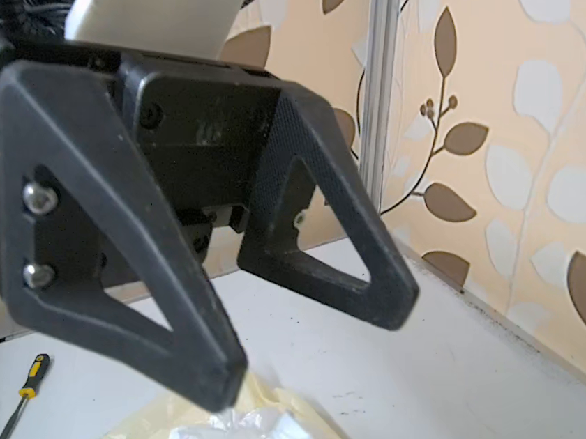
- Find how much deeper the point at <444, 389> is than the point at <236, 126> in this image. Reply in plain English.
- Along the viewing axis, the point at <444, 389> lies beyond the point at <236, 126> by 38 centimetres.
- Find how much deeper the point at <44, 406> is than the point at <200, 313> in this image. Reply in plain English.
- Along the viewing axis, the point at <44, 406> lies beyond the point at <200, 313> by 42 centimetres.
- Find how much deeper the point at <490, 229> is than the point at <104, 42> in this image. Reply in plain English.
- Along the viewing axis, the point at <490, 229> lies beyond the point at <104, 42> by 54 centimetres.
